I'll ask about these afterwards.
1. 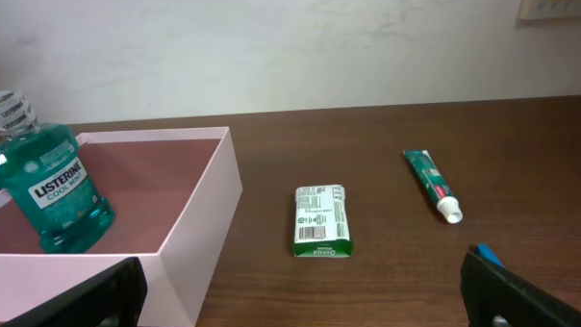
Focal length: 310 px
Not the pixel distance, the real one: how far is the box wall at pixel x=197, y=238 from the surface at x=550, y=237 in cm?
33.7 cm
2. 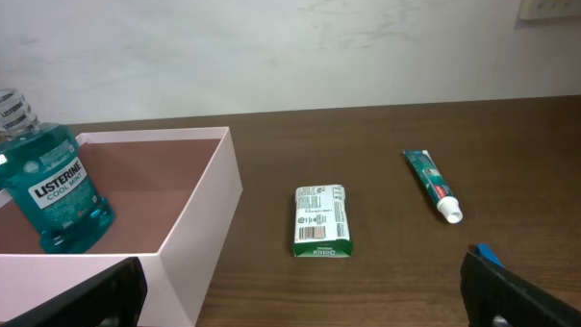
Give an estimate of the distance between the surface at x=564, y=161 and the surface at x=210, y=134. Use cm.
45.9 cm
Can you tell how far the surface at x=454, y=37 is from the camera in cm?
52.7 cm
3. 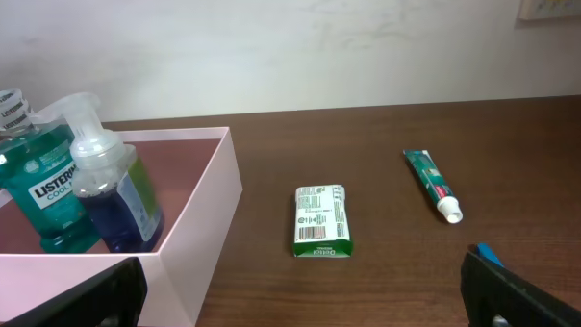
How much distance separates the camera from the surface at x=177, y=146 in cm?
38.3 cm
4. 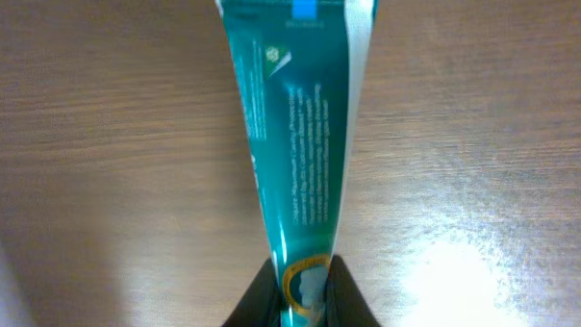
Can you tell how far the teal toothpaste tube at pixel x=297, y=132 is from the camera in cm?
5.9 cm
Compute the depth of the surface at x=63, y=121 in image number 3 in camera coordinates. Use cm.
32.1 cm
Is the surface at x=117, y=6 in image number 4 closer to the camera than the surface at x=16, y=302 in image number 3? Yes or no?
yes
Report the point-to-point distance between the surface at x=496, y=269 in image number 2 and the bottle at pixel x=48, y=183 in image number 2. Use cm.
36.4 cm
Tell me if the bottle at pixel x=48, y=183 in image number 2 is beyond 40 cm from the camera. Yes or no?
no
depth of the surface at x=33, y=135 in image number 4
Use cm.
17.5 cm
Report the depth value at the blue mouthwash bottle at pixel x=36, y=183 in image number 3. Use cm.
29.5 cm
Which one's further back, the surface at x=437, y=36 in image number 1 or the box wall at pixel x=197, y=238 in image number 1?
the surface at x=437, y=36 in image number 1
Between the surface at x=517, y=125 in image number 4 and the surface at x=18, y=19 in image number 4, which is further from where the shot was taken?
the surface at x=18, y=19 in image number 4
